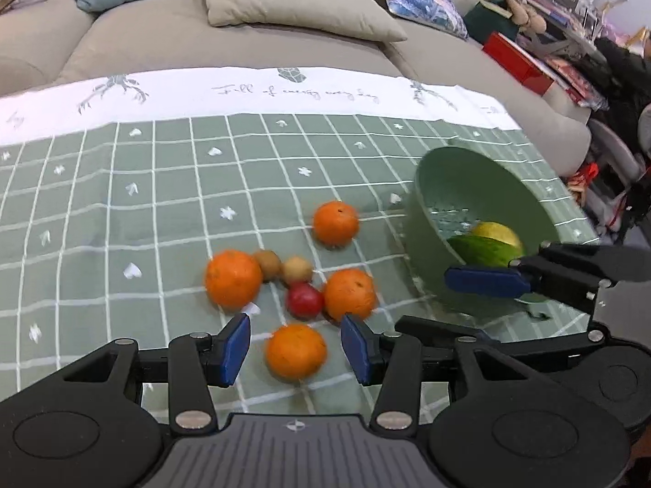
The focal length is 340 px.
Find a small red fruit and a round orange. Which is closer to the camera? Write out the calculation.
Small red fruit: at (303, 299), depth ≈ 27.1 cm
Round orange: at (295, 352), depth ≈ 22.7 cm
Depths: 22.7 < 27.1
Answer: round orange
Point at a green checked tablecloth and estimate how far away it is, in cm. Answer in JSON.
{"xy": [64, 217], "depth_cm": 28.5}
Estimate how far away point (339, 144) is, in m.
0.436
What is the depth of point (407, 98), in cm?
57.0
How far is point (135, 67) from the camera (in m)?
0.484
